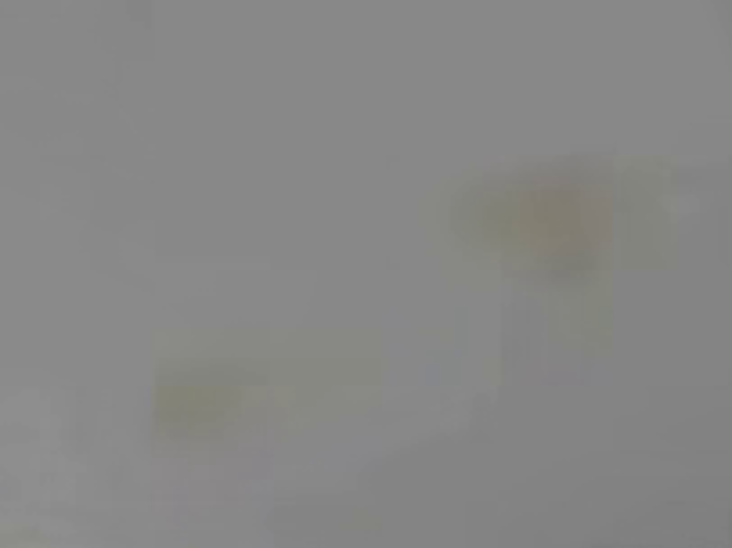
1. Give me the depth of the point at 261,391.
Close to 69.2 cm.
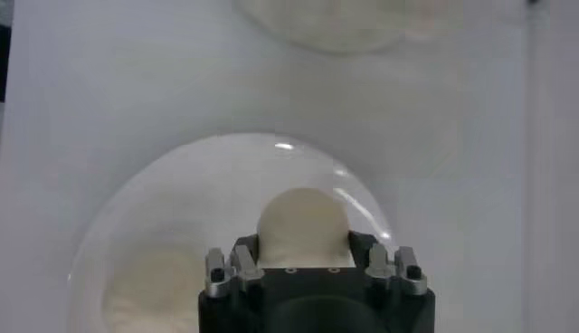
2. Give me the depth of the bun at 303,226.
Close to 23.2 cm.
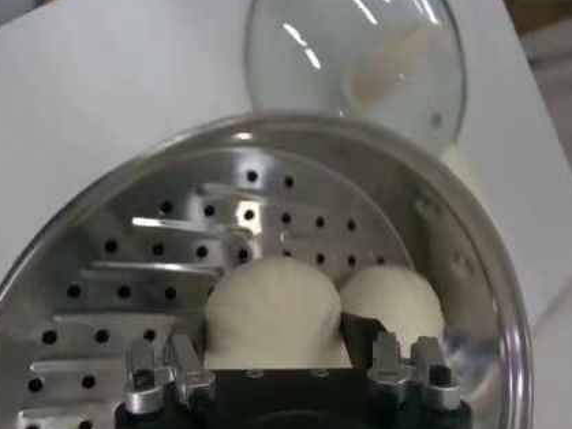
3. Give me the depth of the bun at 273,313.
Close to 23.1 cm.
